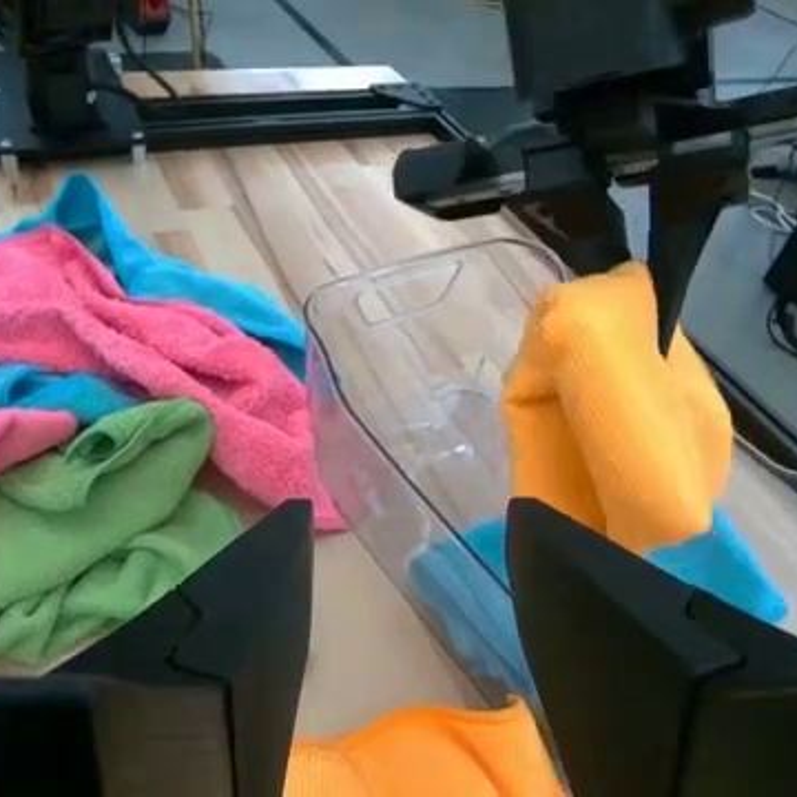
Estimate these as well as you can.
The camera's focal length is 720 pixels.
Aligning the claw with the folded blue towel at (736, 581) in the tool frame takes 18 cm to the right and 15 cm down.
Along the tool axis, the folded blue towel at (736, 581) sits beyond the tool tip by 20 cm.
